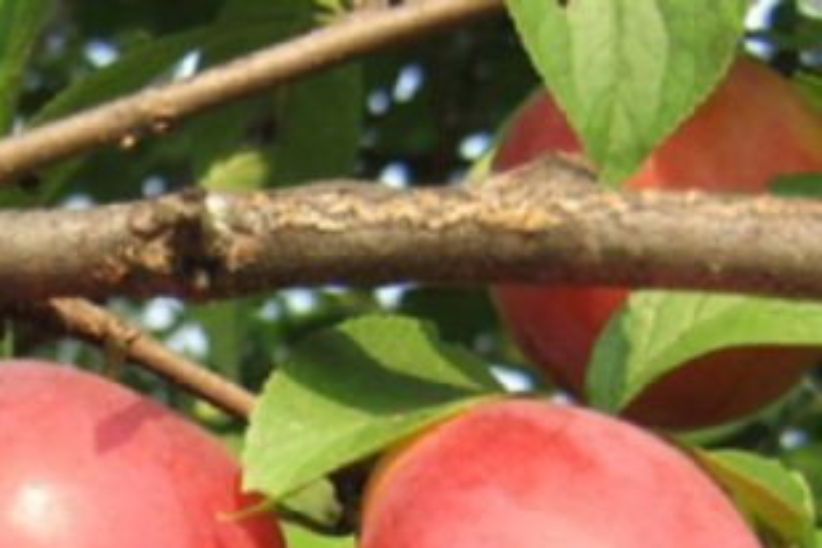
need width of the twig at column 147, row 352
(in cm)
0.3cm.
What's the depth to the twig at column 147, row 352?
[A] 30.9cm
[B] 52.8cm
[C] 18.1cm
A
Say the depth of the green leaf at column 355, row 400.
[A] 29.1cm
[B] 154.3cm
[C] 50.7cm
[D] 88.4cm
A
So how far is the green leaf at column 355, row 400 from the twig at column 147, row 352? (in cm)
2.7cm.
